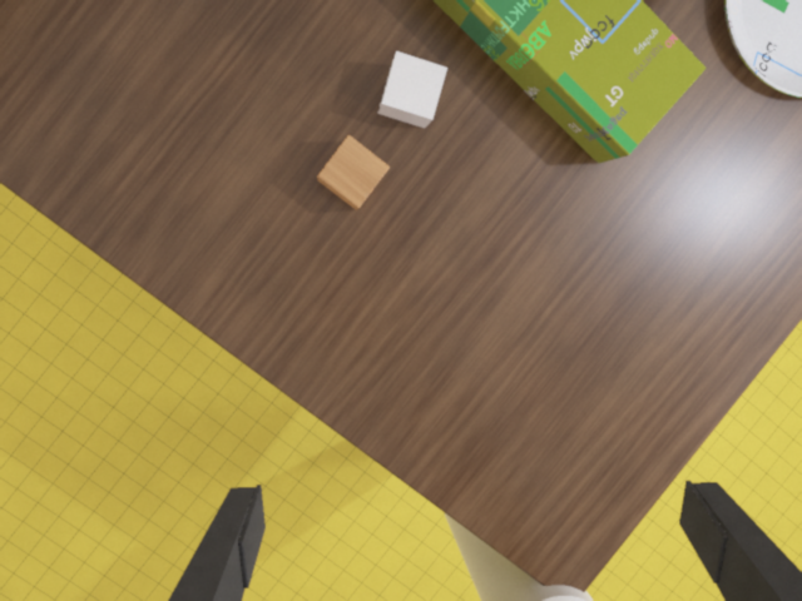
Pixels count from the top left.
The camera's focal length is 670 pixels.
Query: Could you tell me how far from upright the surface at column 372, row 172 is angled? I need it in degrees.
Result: About 90°
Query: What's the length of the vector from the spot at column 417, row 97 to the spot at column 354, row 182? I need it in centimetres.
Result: About 7.6 cm
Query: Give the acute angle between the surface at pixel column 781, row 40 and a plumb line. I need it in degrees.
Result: About 90°
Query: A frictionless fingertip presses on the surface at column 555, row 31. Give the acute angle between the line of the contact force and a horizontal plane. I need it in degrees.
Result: About 90°
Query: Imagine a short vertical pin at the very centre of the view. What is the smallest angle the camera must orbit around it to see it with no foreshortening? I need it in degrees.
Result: About 82°
